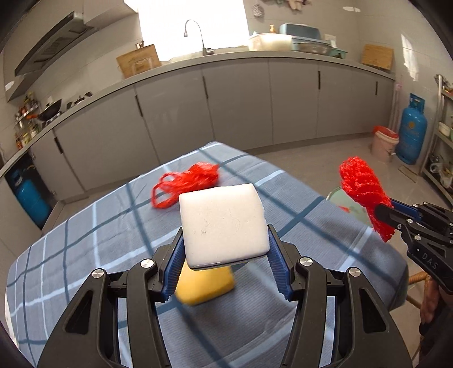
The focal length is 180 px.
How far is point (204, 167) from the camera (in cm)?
31.3
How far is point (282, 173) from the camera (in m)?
0.340
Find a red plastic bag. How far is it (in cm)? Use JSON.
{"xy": [202, 175], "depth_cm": 31.3}
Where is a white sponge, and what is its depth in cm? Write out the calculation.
Pixel: (224, 221)
Edges: (183, 233), (264, 218)
Size in pixels = √((264 - 183)² + (233 - 218)²) = 82 px
Physical size ≈ 5.4 cm
Distance = focal length × physical size / size in pixels = 180 × 5.4 / 82 = 11.9 cm
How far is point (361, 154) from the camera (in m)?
1.153
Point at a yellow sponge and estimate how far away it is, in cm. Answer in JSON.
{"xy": [197, 286], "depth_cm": 16.6}
